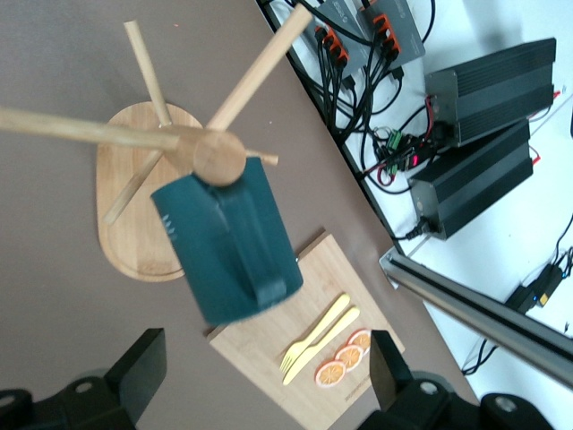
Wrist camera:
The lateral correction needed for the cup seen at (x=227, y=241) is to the left.
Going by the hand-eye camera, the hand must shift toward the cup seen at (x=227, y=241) up.
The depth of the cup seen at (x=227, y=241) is sixteen centimetres.
